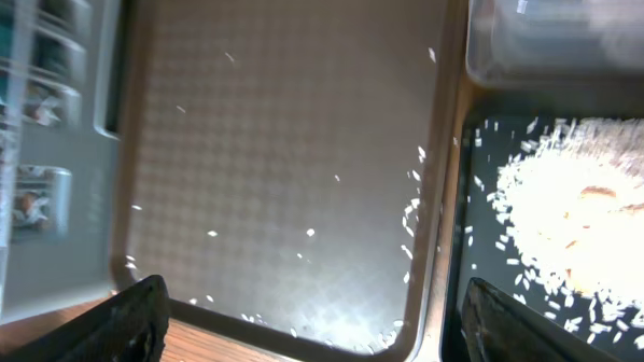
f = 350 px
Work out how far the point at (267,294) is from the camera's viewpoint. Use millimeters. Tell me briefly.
Depth: 295mm.
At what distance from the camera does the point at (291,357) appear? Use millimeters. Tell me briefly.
283mm, roughly.
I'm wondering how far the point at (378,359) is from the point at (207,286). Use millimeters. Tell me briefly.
The distance is about 160mm.
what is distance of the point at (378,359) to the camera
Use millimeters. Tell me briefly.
It's 264mm away.
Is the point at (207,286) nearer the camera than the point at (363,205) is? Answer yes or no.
No.
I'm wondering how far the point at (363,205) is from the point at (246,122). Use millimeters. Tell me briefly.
I get 124mm.
